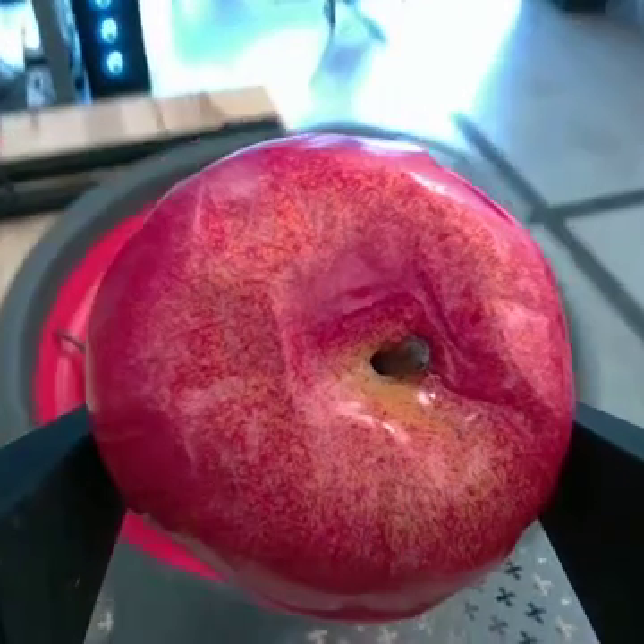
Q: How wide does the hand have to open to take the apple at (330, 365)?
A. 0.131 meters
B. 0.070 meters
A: B. 0.070 meters
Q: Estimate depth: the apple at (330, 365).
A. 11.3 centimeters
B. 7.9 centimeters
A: B. 7.9 centimeters
